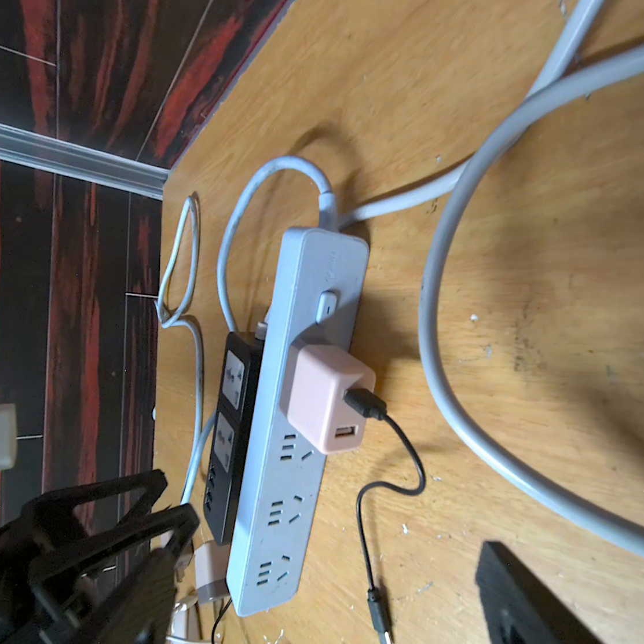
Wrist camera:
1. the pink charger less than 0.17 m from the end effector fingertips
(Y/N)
Y
